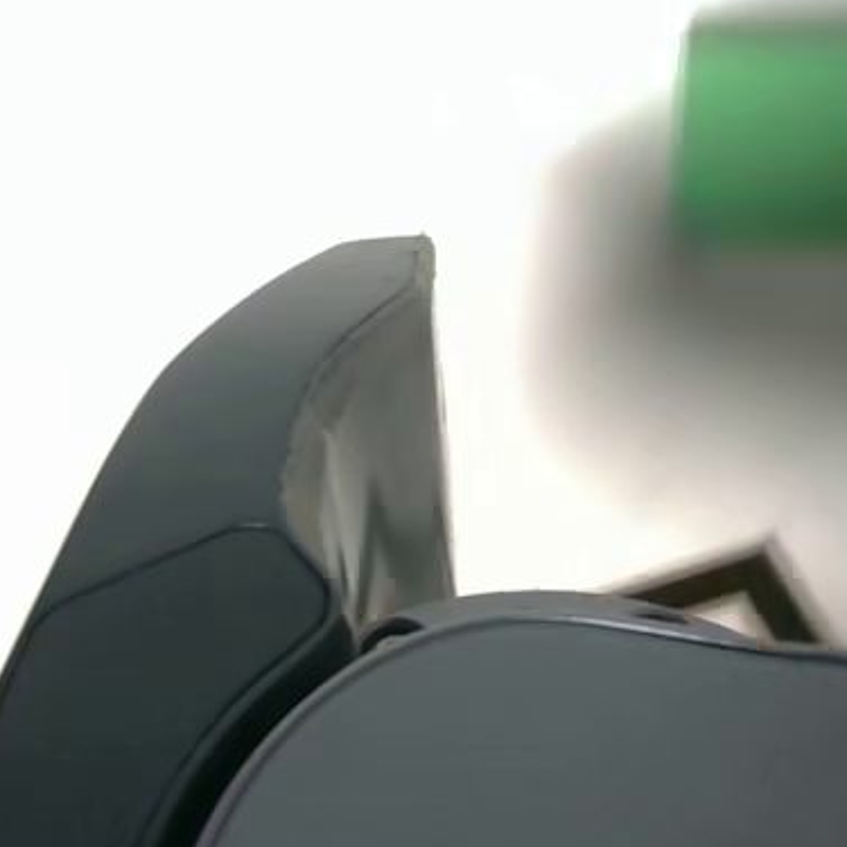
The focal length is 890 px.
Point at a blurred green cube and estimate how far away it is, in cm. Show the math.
Position in the image: (796, 132)
Edges: (789, 249), (805, 14)
Size in the image = √((805 − 789)² + (249 − 14)²) = 236 px
Physical size ≈ 5.4 cm
Depth = focal length × physical size ÷ size in the image = 890 × 5.4 ÷ 236 = 20.4 cm
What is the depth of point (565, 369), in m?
0.25
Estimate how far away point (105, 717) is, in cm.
6.2
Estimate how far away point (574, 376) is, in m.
0.25
